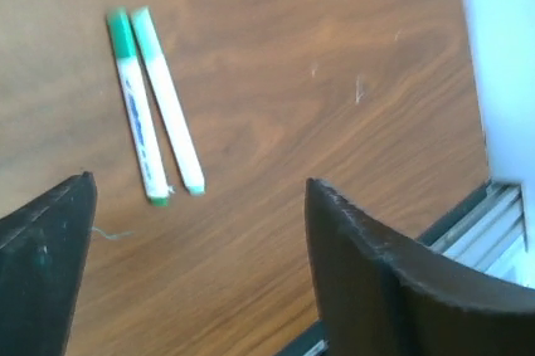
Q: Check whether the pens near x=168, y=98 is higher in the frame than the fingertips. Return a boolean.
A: True
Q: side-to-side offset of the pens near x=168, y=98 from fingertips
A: Left by 2.8 centimeters
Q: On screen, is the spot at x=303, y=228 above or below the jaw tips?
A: Below
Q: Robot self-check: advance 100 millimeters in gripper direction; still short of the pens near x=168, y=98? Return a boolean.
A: True
